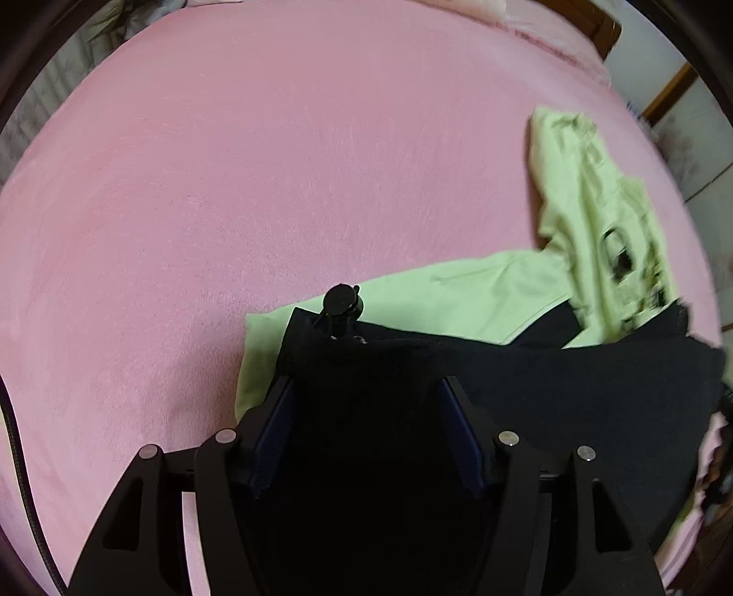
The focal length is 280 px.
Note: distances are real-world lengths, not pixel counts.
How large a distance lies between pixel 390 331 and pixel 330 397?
1.71 inches

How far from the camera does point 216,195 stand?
0.15m

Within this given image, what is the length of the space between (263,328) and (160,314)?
6.3 centimetres

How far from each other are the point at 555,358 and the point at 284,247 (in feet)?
0.57

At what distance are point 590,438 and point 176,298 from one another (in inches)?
10.78

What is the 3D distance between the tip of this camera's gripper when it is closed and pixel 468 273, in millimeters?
84

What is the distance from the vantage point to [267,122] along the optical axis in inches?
6.82

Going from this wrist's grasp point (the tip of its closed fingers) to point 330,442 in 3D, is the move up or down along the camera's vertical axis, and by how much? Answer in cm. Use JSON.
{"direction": "down", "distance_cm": 2.2}

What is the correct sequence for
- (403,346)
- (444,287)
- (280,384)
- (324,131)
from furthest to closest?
(324,131) → (444,287) → (403,346) → (280,384)

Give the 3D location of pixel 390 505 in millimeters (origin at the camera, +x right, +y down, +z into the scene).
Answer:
(11, 85, 101)

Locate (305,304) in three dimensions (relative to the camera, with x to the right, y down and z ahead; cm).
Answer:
(-2.9, -0.3, 13.7)

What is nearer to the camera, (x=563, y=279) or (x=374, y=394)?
(x=374, y=394)

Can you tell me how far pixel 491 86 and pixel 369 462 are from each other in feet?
1.38

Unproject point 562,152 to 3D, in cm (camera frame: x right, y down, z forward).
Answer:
(17.4, -13.8, 17.2)

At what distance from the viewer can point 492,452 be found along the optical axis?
68 millimetres

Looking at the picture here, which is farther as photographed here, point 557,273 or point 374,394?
point 557,273

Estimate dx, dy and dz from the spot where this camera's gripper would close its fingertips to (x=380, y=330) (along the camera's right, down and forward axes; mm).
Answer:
(7, -25, 2)

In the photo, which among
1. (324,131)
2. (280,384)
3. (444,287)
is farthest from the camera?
(324,131)

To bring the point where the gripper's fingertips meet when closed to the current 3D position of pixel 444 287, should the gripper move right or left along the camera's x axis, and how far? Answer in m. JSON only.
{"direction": "right", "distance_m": 0.044}

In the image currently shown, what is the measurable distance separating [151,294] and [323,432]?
121 mm

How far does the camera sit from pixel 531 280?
0.16 m

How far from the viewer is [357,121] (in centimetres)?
18.5

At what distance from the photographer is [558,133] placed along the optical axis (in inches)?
7.00

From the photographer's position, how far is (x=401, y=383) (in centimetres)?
11.6

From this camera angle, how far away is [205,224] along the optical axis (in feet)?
0.47

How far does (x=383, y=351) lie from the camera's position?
11.9cm

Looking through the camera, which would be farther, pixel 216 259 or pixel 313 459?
pixel 216 259
